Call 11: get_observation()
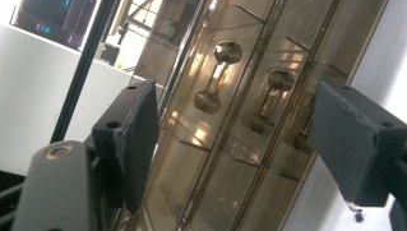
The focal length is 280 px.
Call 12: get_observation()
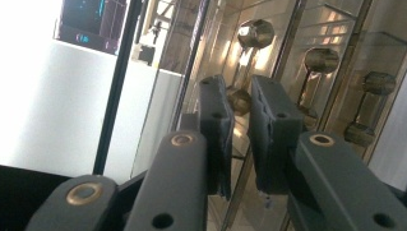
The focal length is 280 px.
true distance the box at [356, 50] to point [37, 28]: 128.4 cm
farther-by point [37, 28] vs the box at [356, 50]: 101.5 cm
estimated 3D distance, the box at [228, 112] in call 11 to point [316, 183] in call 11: 7.5 cm
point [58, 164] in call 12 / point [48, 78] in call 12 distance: 34.9 cm
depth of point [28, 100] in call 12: 113.0 cm
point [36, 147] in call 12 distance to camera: 113.5 cm
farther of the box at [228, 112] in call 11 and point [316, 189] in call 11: point [316, 189] in call 11
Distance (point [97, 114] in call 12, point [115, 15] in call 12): 44.2 cm
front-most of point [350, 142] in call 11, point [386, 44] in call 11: point [350, 142] in call 11
